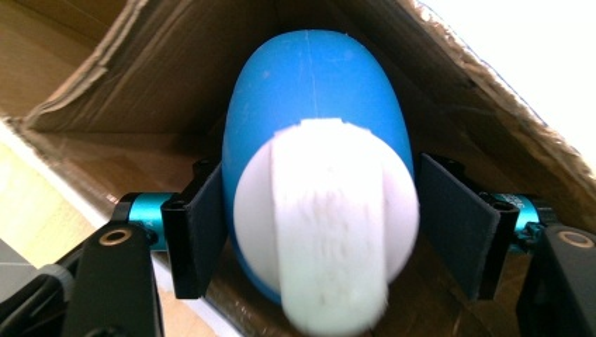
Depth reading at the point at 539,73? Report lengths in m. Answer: roughly 0.225m
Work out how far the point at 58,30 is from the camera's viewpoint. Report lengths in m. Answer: roughly 0.161m
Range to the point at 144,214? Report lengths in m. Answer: roughly 0.075m
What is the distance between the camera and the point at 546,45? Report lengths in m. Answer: roughly 0.226m
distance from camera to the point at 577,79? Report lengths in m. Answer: roughly 0.225m
